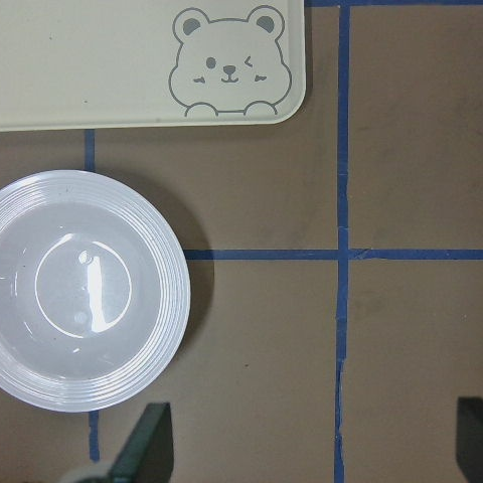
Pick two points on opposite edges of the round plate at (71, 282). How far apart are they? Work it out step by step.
Physical size ~ 22.3 cm
Edge pixels: (71, 171), (71, 411)
Size in pixels = 411 - 171 = 240 px
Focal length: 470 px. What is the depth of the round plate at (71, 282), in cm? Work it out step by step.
Distance = focal length * physical size / size in pixels = 470 * 22.3 / 240 = 43.7 cm
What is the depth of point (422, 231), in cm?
44.5
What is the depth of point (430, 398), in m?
0.455
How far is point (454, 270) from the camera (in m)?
0.447
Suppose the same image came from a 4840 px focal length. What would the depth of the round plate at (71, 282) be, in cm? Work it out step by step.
Distance = focal length * physical size / size in pixels = 4840 * 22.3 / 240 = 449.7 cm
